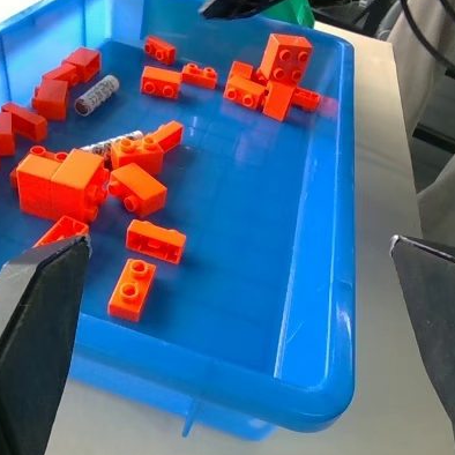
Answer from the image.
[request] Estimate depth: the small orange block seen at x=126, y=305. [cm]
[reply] Approximately 20.9 centimetres.
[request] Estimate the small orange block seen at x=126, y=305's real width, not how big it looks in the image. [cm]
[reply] Approximately 1.5 centimetres.
